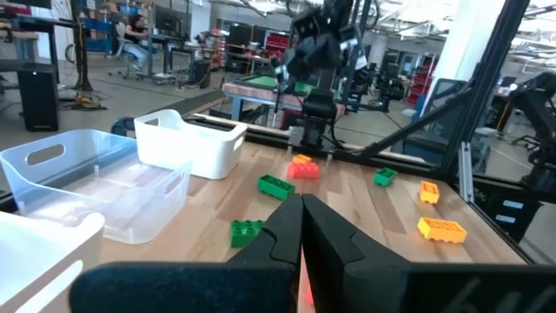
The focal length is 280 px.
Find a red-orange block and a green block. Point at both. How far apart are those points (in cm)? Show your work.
Red-orange block: at (300, 169), depth ≈ 60.0 cm
Green block: at (273, 186), depth ≈ 49.8 cm
Offset in the image plane ≈ 6.0 cm
Depth offset = 60.0 − 49.8 = 10.2 cm
Straight-line distance = √(offset in the image plane² + depth offset²) = √(6.0² + 10.2²) = 11.8 cm
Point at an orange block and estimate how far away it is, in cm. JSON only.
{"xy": [439, 229], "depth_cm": 44.7}
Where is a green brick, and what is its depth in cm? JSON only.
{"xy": [385, 175], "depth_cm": 64.0}
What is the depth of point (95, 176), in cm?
45.4
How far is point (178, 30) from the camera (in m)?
4.488
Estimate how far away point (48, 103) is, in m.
2.681
